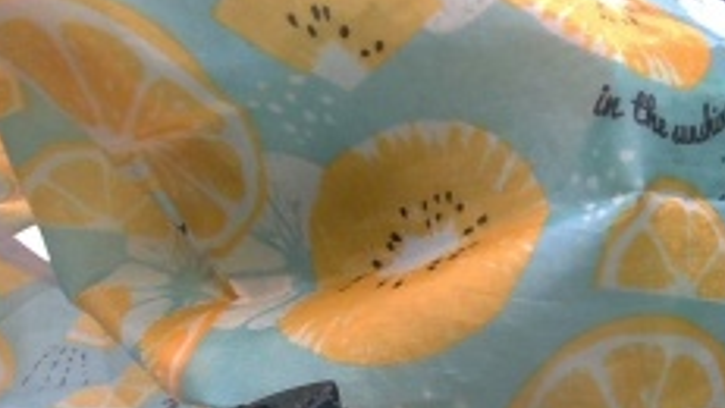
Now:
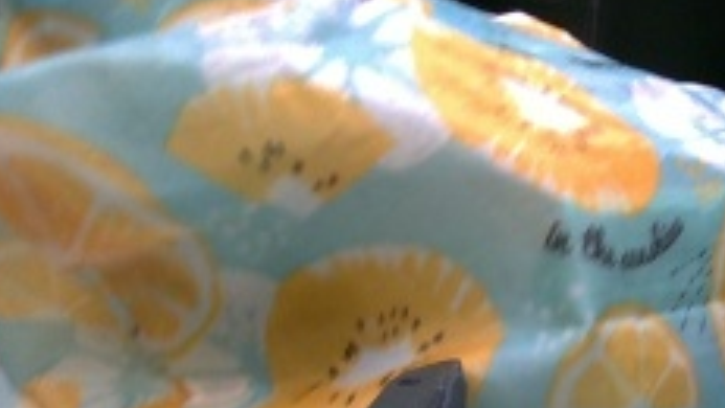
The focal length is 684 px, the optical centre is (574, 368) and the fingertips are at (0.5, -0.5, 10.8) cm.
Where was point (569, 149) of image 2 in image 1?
[618, 20]
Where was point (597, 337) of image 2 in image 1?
[646, 207]
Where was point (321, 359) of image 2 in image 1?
[365, 251]
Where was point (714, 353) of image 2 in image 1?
out of view
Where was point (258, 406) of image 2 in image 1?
[303, 299]
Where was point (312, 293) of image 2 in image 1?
[356, 179]
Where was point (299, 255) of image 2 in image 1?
[345, 137]
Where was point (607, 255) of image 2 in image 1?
[658, 124]
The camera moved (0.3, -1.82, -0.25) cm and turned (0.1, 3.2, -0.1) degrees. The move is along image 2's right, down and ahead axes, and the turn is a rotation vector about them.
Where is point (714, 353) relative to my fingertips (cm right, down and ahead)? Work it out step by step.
Same point in image 1: out of view, so can't triangulate
Estimated depth ≈ 13.3 cm
Right of the camera = (x - centre x) · depth / focal length = (714 - 574) · 13.3 / 684 = 2.7 cm
Down from the camera = (y - centre y) · depth / focal length = (353 - 368) · 13.3 / 684 = -0.3 cm
Offset = (right, down, depth) - fingertips = (2.7, -0.3, 13.3) - (0.5, -0.5, 10.8) = (2.2, 0.2, 2.5) cm
Would the fingertips close on that exact spot? no
